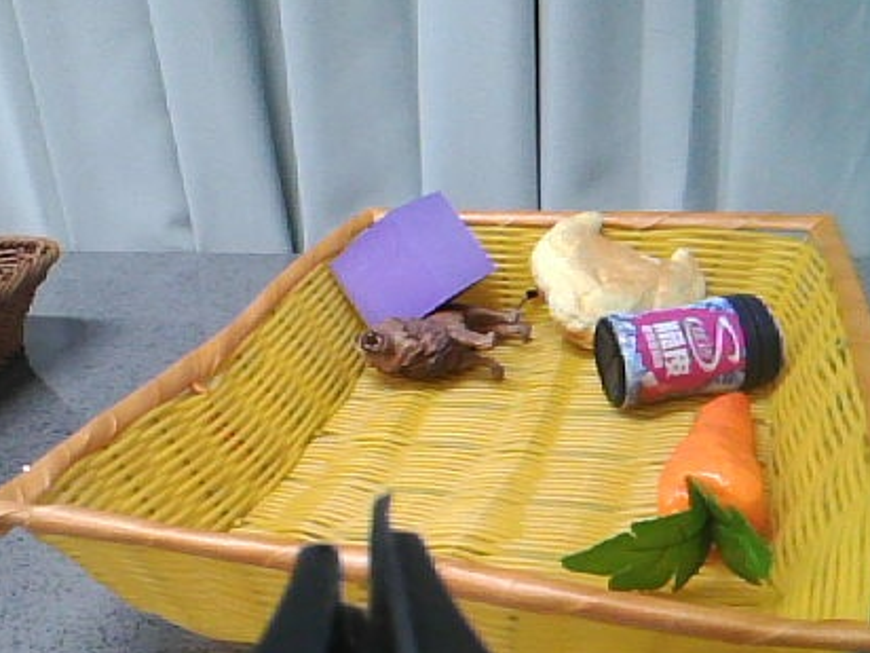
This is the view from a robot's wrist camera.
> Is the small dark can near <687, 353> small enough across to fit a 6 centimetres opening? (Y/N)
Y.
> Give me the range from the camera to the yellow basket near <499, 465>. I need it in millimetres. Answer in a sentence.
The yellow basket near <499, 465> lies at roughly 490 millimetres from the camera.
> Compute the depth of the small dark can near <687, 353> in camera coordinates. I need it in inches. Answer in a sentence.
Along the camera's viewing axis, the small dark can near <687, 353> is 19.9 inches out.
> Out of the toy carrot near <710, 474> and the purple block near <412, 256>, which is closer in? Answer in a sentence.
Between the toy carrot near <710, 474> and the purple block near <412, 256>, the lens is nearest to the toy carrot.
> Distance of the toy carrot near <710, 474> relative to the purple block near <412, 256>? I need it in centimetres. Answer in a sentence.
The distance separating the purple block near <412, 256> and the toy carrot near <710, 474> is roughly 24.4 centimetres.
